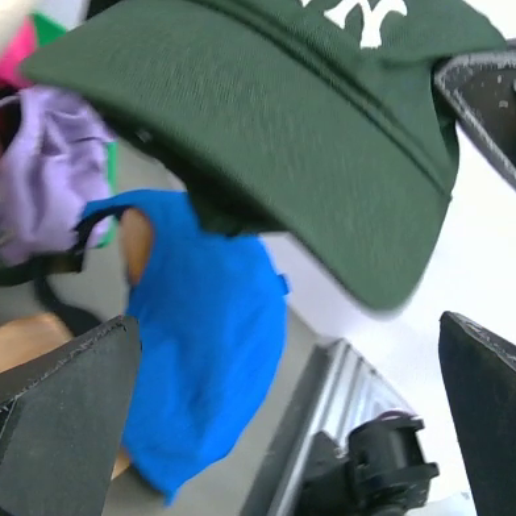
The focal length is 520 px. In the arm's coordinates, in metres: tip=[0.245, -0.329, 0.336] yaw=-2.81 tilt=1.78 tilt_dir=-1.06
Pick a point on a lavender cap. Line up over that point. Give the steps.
Lavender cap: at (38, 173)
Going straight down, the gripper lands: below the image
Error right in the image ~ -0.105 m
Error up in the image ~ 0.267 m
Image right, in the arm's axes = (cos(yaw), sin(yaw)) = (cos(-2.81), sin(-2.81)) = (-0.946, -0.326)
Image up, in the arm's axes = (-sin(yaw), cos(yaw)) = (0.326, -0.946)
Move = error right * image right + error up * image up = -0.105 * (-0.946, -0.326) + 0.267 * (0.326, -0.946) = (0.186, -0.218) m
Target = tip + move = (0.245, -0.329) + (0.186, -0.218) = (0.431, -0.547) m
Distance to move = sqrt(0.186**2 + (-0.218)**2) = 0.287 m
Lined up already (within 0.02 m)? 0.287 >= 0.02, so no
